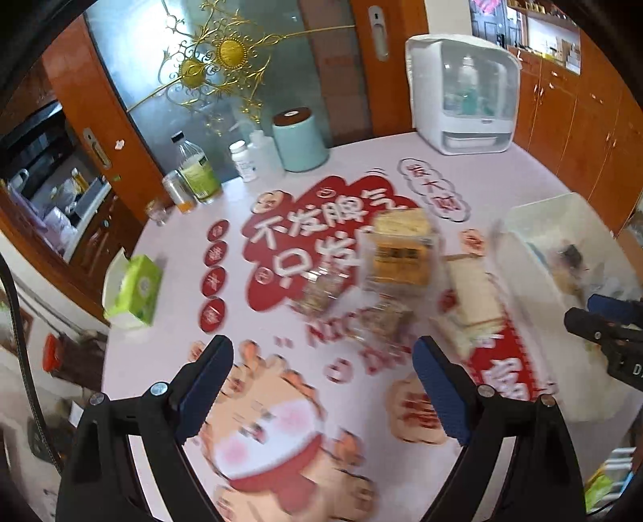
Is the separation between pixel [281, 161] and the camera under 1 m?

yes

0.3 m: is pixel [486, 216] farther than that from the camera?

yes

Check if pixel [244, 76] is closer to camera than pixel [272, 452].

no

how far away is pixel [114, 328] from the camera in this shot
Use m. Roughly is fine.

0.39

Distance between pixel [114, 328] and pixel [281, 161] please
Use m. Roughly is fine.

0.54

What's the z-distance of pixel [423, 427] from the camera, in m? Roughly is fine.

0.22

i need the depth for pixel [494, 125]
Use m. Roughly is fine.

0.38

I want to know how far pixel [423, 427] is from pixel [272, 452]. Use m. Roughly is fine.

0.18

